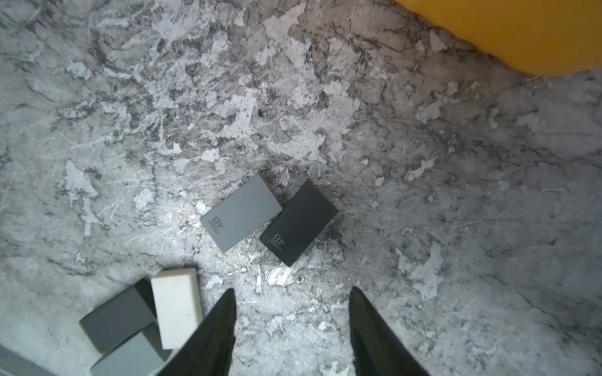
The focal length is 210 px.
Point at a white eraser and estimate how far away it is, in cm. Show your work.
Pixel: (177, 305)
Edges: (156, 312), (201, 305)
Size in pixels = √((201 − 156)² + (312 − 305)²) = 46 px
Physical size ≈ 2.8 cm
Distance = focal length × physical size ÷ size in pixels = 210 × 2.8 ÷ 46 = 12.8 cm
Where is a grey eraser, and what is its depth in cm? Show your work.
Pixel: (240, 213)
Edges: (211, 236), (271, 191)
Size in pixels = √((271 − 211)² + (236 − 191)²) = 75 px
Physical size ≈ 4.5 cm
Distance = focal length × physical size ÷ size in pixels = 210 × 4.5 ÷ 75 = 12.6 cm
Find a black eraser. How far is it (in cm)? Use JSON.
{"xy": [298, 224], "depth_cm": 12.6}
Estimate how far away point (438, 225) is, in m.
0.134
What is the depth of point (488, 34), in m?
0.111
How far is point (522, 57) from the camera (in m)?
0.113
